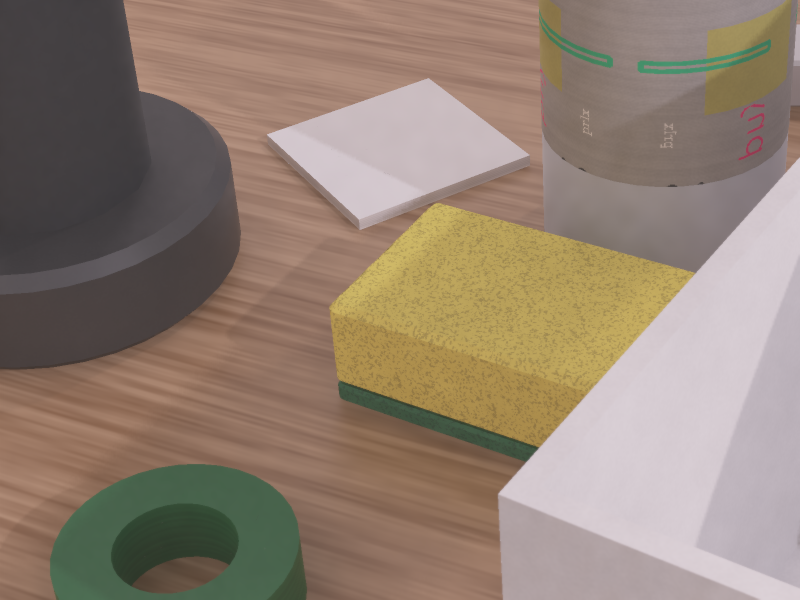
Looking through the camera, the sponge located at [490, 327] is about 0.480m away.
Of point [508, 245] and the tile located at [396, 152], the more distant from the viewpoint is the tile located at [396, 152].
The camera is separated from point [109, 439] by 0.506m.
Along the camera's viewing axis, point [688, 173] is 0.517m out.
